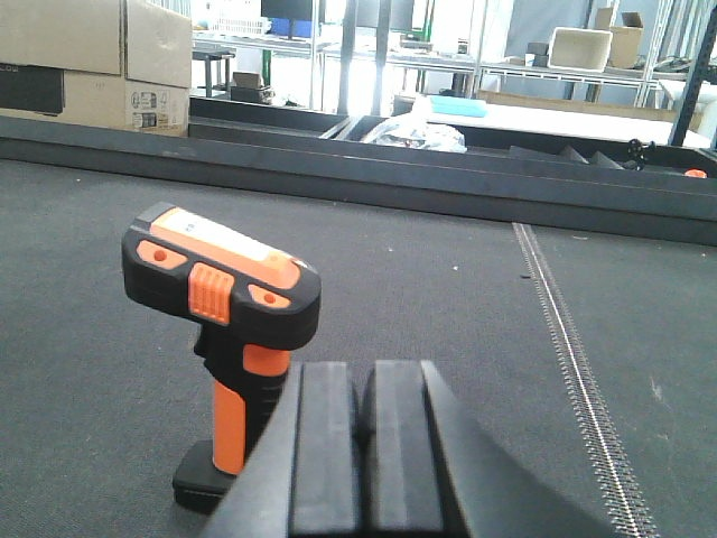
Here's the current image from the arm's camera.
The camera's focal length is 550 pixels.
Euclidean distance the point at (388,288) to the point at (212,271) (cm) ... 38.0
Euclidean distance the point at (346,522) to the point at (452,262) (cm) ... 67.4
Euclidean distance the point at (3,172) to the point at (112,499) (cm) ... 77.7
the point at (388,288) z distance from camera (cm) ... 65.0
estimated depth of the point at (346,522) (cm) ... 7.4
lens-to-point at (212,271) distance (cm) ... 28.8
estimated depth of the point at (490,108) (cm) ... 232.5
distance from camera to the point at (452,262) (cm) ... 73.6
